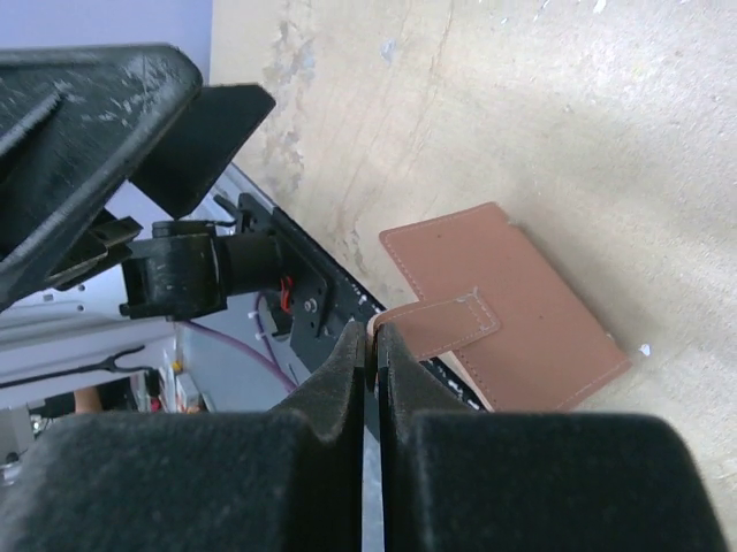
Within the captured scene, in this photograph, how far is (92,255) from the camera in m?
0.161

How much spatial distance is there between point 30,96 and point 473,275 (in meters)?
0.173

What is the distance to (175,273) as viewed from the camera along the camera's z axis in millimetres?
384

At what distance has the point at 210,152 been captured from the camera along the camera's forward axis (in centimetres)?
21.1

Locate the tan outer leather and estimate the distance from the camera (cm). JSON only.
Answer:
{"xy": [513, 315], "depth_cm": 20.5}

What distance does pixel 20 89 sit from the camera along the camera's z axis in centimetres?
11.5

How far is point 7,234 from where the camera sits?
0.407ft

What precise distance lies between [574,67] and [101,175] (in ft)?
0.702

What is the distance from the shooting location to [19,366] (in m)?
0.784

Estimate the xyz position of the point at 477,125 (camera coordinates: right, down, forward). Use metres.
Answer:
(0.061, -0.094, 0.272)

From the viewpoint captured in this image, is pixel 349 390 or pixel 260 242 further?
pixel 260 242

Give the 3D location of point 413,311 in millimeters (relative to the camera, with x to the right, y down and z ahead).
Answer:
(15, 11, 179)

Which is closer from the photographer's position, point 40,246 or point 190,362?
point 40,246

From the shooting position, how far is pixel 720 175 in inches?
7.22

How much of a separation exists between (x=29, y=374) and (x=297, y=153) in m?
0.750

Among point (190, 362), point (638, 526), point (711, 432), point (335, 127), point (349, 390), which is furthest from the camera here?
point (190, 362)

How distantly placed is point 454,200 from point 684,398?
167mm

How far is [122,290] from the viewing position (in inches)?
15.04
